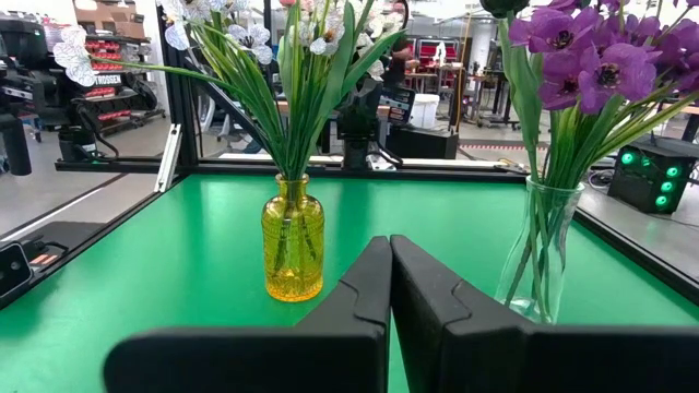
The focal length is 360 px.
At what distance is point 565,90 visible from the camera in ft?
0.717

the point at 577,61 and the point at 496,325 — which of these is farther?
the point at 577,61

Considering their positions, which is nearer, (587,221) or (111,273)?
(111,273)

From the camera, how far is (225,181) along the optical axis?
2.487ft

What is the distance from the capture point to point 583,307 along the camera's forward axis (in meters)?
0.390

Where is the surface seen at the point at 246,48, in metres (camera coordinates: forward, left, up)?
(0.305, 0.090, 0.129)

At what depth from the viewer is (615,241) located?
0.533 metres

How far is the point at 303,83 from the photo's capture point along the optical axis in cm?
29.6

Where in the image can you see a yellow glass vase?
[292,250]

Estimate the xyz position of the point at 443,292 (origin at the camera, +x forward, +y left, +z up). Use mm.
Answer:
(69, -18, -19)

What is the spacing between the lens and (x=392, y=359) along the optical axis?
1.015ft

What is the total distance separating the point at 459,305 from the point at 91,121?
0.999 meters

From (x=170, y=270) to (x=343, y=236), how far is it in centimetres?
23.6

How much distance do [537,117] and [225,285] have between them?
36.1cm

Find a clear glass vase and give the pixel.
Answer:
[540,251]

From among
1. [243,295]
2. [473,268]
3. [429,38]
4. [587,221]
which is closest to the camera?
[243,295]

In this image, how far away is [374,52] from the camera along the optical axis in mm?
290

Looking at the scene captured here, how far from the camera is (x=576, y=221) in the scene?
62.6 centimetres

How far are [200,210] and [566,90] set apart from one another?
1.834ft
